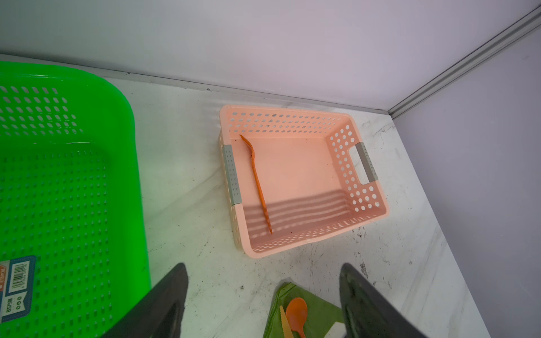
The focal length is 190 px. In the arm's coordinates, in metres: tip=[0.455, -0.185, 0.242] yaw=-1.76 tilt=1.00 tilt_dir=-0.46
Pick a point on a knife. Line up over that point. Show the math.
Knife: pixel (283, 320)
Going straight down, the gripper lands at: (204, 275)
Error right in the image ≈ 0.123 m
Error up in the image ≈ -0.059 m
Image right, in the arm's axes = (cos(yaw), sin(yaw)) = (cos(-1.76), sin(-1.76)) = (-0.188, -0.982)
Image up, in the arm's axes = (-sin(yaw), cos(yaw)) = (0.982, -0.188)
Move = error right × image right + error up × image up = 0.123 × (-0.188, -0.982) + (-0.059) × (0.982, -0.188) = (-0.081, -0.110) m
New position = tip + move = (0.455, -0.185) + (-0.081, -0.110) = (0.374, -0.295) m
Distance to move = √((-0.081)² + (-0.110)²) = 0.137 m
Lined up before moving (within 0.02 m)? 0.137 ≥ 0.02, so no
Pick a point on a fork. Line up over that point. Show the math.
Fork: pixel (257, 181)
Going straight down, the gripper lands at: (204, 275)
Error right in the image ≈ 0.074 m
Error up in the image ≈ 0.140 m
Image right, in the arm's axes = (cos(yaw), sin(yaw)) = (cos(-1.76), sin(-1.76)) = (-0.188, -0.982)
Image up, in the arm's axes = (-sin(yaw), cos(yaw)) = (0.982, -0.188)
Move = error right × image right + error up × image up = 0.074 × (-0.188, -0.982) + 0.140 × (0.982, -0.188) = (0.124, -0.099) m
New position = tip + move = (0.455, -0.185) + (0.124, -0.099) = (0.579, -0.284) m
Distance to move = √(0.124² + (-0.099)²) = 0.159 m
Lined up before moving (within 0.02 m)? 0.159 ≥ 0.02, so no
